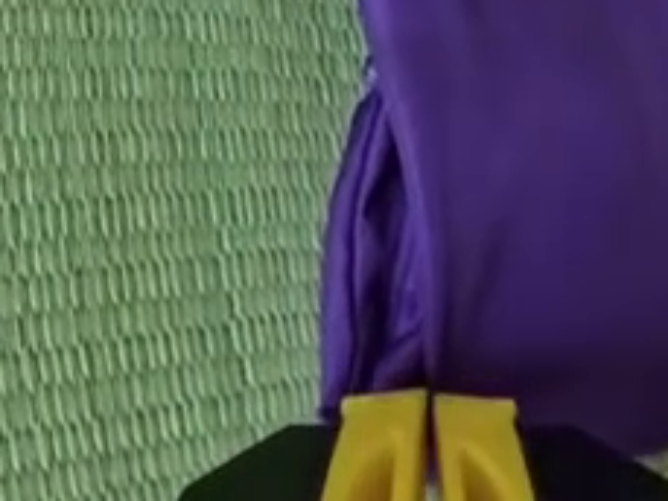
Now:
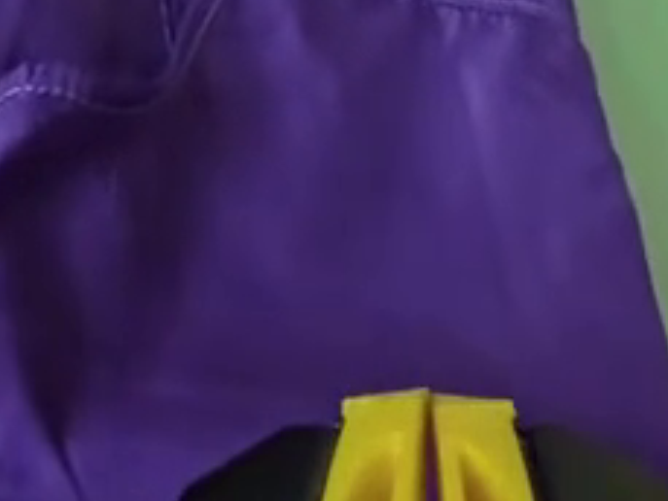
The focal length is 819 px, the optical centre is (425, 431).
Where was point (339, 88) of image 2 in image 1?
out of view
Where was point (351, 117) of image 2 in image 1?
out of view
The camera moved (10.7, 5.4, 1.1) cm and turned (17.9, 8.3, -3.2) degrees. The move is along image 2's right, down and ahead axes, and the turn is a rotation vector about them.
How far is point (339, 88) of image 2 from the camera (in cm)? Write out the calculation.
Match in image 1: out of view, so can't triangulate
Depth by eye ~ 31.4 cm
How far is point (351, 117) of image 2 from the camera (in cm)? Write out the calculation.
Match in image 1: out of view, so can't triangulate
Depth by eye ~ 31.2 cm
